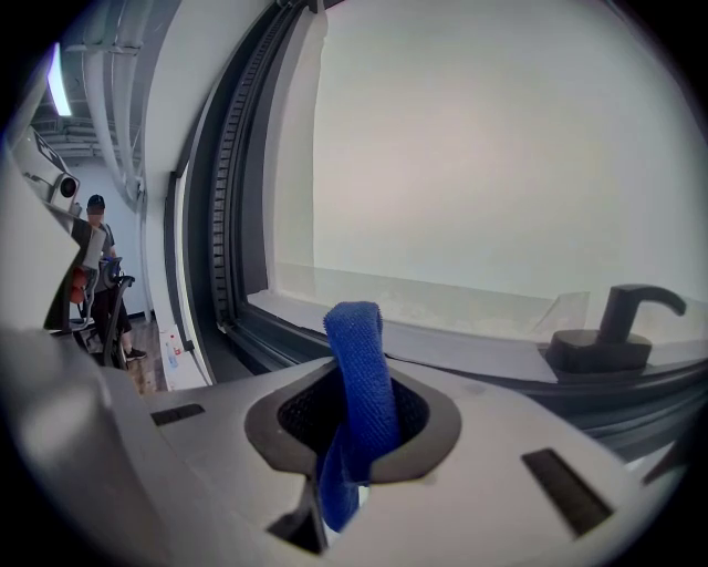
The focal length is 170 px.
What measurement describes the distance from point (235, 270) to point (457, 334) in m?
0.265

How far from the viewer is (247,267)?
0.205 metres

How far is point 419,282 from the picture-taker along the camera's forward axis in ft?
0.464

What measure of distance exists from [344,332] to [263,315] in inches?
5.53

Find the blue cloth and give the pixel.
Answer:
[361,383]

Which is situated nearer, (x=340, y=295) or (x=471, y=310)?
(x=471, y=310)

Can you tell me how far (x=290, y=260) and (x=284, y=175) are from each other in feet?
0.407

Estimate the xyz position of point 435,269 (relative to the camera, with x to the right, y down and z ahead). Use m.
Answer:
(0.067, -0.008, 0.133)

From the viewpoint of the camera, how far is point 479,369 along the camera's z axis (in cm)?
8.3

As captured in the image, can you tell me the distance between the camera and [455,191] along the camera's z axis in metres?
0.115

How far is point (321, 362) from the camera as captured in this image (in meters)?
0.094

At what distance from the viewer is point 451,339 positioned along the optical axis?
11.9cm

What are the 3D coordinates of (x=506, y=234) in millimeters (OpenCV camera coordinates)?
(115, -35, 100)

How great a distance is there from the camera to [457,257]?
0.402 feet

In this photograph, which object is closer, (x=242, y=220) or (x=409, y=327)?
(x=409, y=327)

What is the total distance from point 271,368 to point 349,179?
201 millimetres

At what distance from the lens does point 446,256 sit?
12.7 cm

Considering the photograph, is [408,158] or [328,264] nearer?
[408,158]
